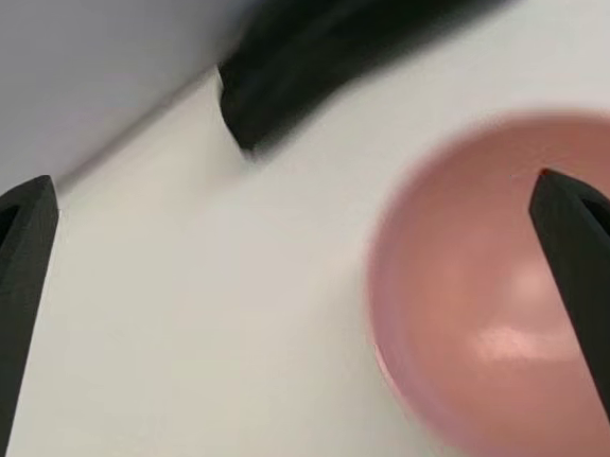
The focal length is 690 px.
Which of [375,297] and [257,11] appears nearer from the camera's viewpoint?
[375,297]

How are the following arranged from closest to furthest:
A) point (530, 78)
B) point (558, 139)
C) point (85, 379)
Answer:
point (558, 139)
point (530, 78)
point (85, 379)

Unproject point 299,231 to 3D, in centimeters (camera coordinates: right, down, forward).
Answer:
(-0.4, 0.2, 39.3)

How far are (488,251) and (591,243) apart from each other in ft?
0.775

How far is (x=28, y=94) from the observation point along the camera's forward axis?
0.366 metres

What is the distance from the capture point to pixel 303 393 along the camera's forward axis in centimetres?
37.4

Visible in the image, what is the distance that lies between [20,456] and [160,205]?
18.3 centimetres

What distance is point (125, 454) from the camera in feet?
1.307

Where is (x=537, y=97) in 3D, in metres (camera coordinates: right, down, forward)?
(0.120, -0.069, 0.367)

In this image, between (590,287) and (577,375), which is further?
(577,375)

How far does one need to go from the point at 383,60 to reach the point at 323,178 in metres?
0.076

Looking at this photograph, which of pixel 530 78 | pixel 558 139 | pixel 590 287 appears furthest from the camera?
pixel 530 78

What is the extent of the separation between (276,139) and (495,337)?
0.167 meters

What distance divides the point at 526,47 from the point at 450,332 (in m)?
0.158

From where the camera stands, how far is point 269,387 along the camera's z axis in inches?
14.97

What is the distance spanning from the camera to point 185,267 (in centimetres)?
41.1

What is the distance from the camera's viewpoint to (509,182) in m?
0.318

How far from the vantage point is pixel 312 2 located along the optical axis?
1.229ft

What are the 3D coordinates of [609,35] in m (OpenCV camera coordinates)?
(0.155, -0.099, 0.362)

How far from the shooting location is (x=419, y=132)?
15.05 inches

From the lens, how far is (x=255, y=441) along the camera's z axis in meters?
0.377

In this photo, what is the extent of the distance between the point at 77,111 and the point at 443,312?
237 mm

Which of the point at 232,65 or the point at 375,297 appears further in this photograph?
the point at 232,65
